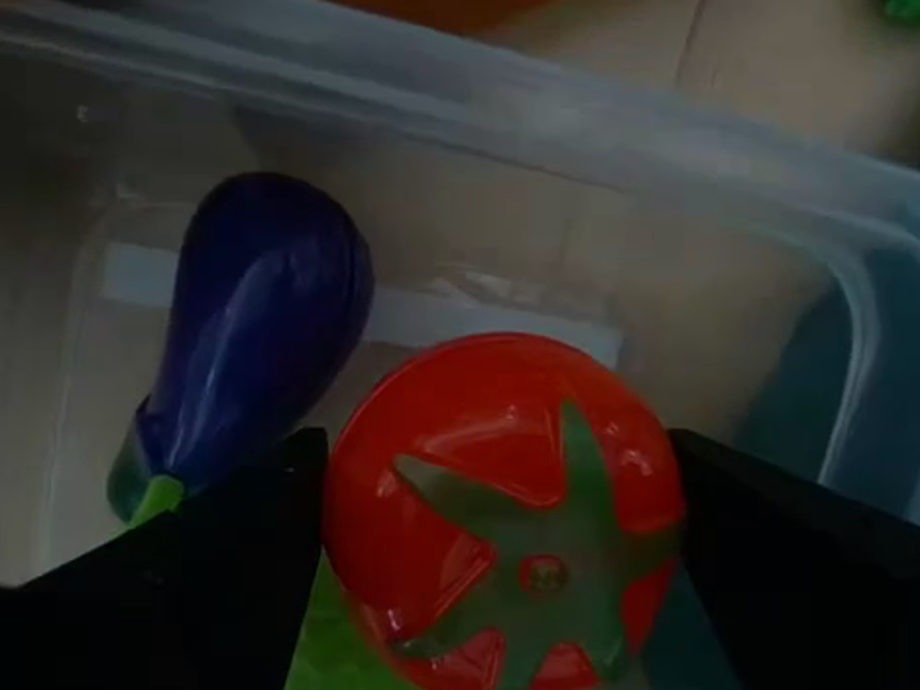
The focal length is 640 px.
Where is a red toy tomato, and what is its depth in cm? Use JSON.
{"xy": [506, 502], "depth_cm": 8.1}
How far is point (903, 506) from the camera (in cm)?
9.4
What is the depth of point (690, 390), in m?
0.154
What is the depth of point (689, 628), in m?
0.145
